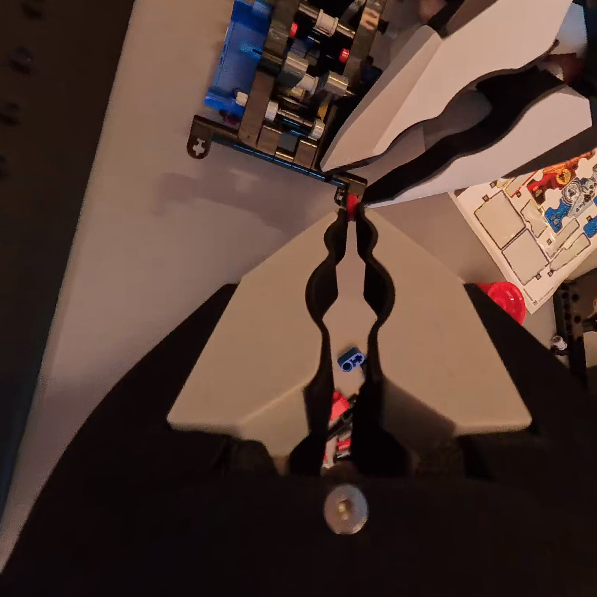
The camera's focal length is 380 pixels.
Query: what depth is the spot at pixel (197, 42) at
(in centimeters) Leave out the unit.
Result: 17.3
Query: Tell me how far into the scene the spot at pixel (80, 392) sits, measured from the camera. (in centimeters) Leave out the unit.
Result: 21.4
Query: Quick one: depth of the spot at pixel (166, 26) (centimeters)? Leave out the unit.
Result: 17.0
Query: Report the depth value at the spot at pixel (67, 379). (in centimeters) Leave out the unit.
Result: 21.1
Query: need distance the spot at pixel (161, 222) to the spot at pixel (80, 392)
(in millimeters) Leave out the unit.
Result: 94
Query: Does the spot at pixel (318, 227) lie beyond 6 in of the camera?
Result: No.
